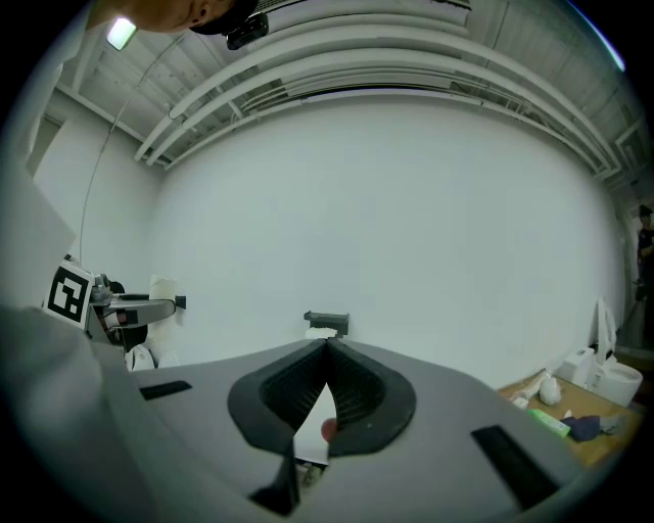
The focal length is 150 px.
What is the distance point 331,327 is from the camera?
605 mm

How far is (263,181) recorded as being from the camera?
0.82 meters

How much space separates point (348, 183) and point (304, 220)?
0.29m

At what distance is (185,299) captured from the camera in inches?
33.46

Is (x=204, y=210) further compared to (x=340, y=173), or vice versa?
(x=204, y=210)

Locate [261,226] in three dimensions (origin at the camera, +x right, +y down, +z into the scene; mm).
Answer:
(-347, -184, 776)

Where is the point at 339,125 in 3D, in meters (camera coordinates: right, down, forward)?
(0.084, -0.845, 0.777)

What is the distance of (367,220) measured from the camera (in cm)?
66.3

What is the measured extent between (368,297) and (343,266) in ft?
0.55

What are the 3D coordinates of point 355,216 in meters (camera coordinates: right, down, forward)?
(0.130, -0.203, 0.677)

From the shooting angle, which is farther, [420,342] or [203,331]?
[203,331]

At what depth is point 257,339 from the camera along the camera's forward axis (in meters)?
0.69

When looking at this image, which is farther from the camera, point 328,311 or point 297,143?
point 297,143

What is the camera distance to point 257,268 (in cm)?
74.5

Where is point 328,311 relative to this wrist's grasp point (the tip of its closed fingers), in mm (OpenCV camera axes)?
(17, 163, 536)

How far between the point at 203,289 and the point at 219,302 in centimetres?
16.7

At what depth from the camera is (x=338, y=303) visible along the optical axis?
638 millimetres

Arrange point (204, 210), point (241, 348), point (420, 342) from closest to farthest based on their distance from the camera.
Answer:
1. point (420, 342)
2. point (241, 348)
3. point (204, 210)

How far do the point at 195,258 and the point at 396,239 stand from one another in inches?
47.89

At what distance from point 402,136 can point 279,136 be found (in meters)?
0.78

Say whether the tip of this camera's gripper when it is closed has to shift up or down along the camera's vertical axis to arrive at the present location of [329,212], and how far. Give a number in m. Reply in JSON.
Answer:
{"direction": "up", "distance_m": 0.277}

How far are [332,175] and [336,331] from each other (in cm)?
73.7

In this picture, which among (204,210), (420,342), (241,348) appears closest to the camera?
(420,342)

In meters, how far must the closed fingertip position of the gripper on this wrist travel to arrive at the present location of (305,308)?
0.59

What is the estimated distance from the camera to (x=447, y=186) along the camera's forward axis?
603 mm

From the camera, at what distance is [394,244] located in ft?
2.04

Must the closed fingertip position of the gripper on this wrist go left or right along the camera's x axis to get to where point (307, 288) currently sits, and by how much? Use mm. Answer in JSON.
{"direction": "left", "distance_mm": 78}
